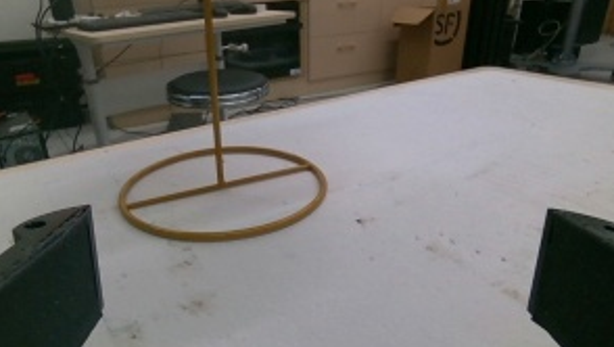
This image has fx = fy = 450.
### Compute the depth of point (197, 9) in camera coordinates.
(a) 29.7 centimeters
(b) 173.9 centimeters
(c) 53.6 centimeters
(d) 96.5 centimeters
b

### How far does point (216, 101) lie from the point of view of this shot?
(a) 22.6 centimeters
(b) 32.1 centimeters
b

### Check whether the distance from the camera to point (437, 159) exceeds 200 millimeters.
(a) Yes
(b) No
a

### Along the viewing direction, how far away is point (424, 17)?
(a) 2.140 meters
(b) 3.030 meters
b

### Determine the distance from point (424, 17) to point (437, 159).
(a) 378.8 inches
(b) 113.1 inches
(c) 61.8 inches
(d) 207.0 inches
b

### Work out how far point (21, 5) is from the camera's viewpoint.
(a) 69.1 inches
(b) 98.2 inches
b

